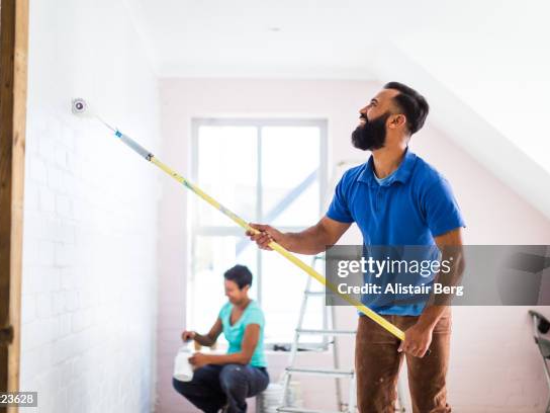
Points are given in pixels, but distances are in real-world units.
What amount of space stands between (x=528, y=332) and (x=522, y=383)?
0.37 metres

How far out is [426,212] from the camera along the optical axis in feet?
8.43

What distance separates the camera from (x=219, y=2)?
411 centimetres

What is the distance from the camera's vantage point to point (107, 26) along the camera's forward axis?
11.4 feet

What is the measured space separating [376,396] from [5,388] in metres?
1.29

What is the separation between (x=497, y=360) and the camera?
17.7 feet

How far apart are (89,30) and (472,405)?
3.87 m

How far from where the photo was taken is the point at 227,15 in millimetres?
4342

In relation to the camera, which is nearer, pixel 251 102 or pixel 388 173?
pixel 388 173

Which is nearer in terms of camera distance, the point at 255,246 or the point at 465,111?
the point at 465,111

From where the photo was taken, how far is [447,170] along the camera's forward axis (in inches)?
216

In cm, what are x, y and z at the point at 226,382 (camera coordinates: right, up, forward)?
(-27, -98, 410)

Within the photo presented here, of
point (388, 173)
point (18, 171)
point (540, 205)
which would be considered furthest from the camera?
point (540, 205)

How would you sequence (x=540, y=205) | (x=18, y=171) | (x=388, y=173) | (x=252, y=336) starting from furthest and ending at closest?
(x=540, y=205) > (x=252, y=336) > (x=388, y=173) > (x=18, y=171)

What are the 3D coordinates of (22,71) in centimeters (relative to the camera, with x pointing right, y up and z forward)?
(-72, 38, 209)

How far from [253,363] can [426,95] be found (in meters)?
2.14

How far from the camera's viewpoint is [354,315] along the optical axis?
17.6 ft

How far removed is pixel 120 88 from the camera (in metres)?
3.81

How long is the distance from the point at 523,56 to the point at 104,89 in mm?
2467

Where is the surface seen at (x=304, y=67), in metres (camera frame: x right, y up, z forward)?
(0.22, 1.03, 5.44)

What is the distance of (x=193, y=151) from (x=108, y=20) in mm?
2212

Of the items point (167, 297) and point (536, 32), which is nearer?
point (536, 32)

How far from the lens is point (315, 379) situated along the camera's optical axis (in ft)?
17.6
